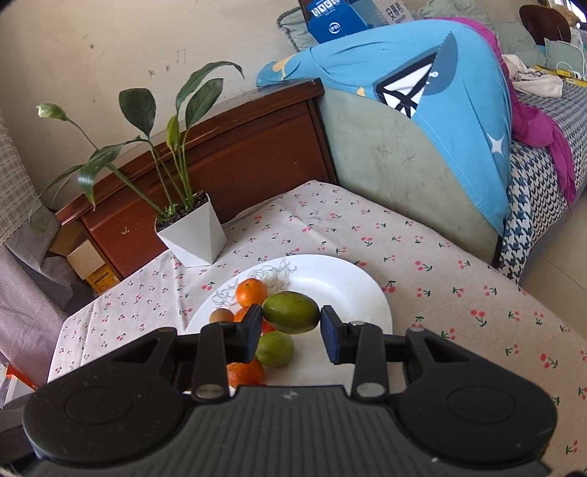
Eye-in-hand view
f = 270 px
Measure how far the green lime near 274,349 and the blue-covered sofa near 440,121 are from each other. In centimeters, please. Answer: 26.5 cm
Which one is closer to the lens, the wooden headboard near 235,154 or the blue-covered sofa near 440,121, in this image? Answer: The blue-covered sofa
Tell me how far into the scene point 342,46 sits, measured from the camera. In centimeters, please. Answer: 29.4 cm
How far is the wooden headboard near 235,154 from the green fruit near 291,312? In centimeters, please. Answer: 34.4 cm
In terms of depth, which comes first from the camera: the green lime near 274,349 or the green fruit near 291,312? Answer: The green fruit
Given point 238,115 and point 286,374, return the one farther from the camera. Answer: Point 238,115
